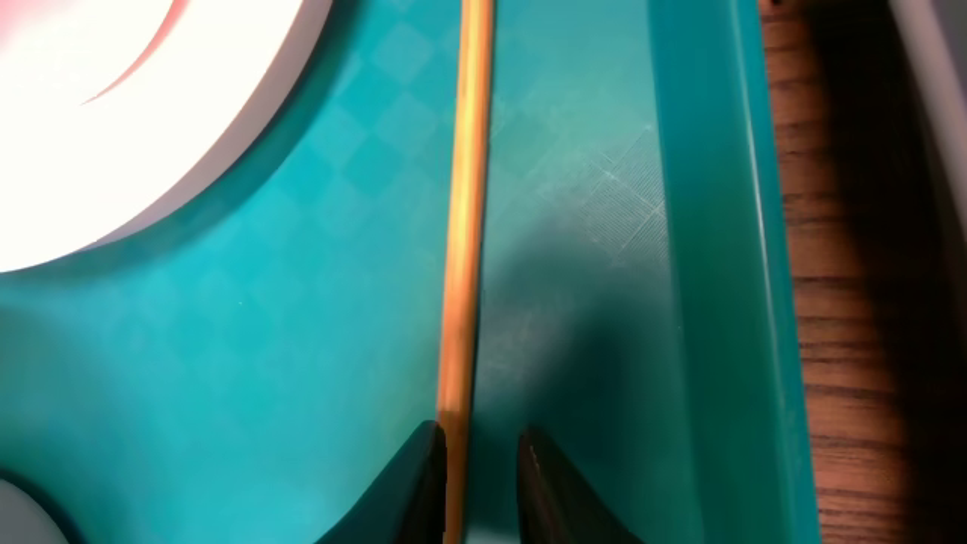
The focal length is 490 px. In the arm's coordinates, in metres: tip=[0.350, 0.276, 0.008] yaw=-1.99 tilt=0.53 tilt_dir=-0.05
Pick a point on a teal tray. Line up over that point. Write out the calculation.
Teal tray: pixel (219, 342)
Going straight down, the gripper lands at: (490, 433)
Error right in the image ≈ -0.070 m
Error up in the image ≈ 0.018 m
Image right, in the arm's axes = (cos(yaw), sin(yaw)) = (cos(-1.99), sin(-1.99)) = (-0.407, -0.913)
Image up, in the arm's axes = (-sin(yaw), cos(yaw)) = (0.913, -0.407)
Move = error right × image right + error up × image up = -0.070 × (-0.407, -0.913) + 0.018 × (0.913, -0.407) = (0.045, 0.057) m
Goal = tip + move = (0.350, 0.276) + (0.045, 0.057) = (0.395, 0.333) m
Length of the move = √(0.045² + 0.057²) = 0.073 m
Already lined up (within 0.02 m)? 0.073 ≥ 0.02, so no
